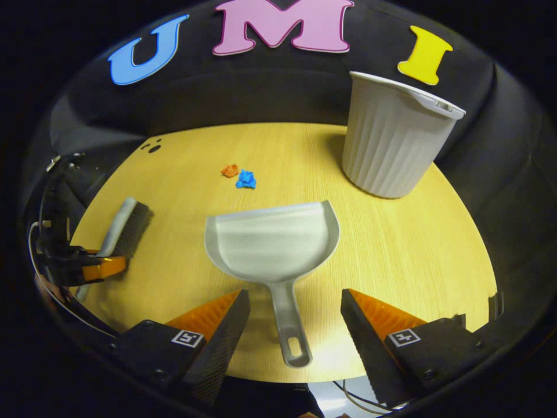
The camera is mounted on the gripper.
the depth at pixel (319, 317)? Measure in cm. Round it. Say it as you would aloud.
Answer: Twenty-one centimetres.
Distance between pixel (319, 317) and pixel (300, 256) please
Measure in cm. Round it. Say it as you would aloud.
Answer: Eleven centimetres.
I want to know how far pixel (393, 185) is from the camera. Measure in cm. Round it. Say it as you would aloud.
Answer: Thirty centimetres.
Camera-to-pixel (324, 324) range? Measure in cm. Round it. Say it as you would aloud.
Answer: Twenty centimetres.
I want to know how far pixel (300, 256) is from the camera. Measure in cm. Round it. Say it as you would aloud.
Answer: Twenty-seven centimetres.
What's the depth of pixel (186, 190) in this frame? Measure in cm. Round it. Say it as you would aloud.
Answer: Thirty-seven centimetres.
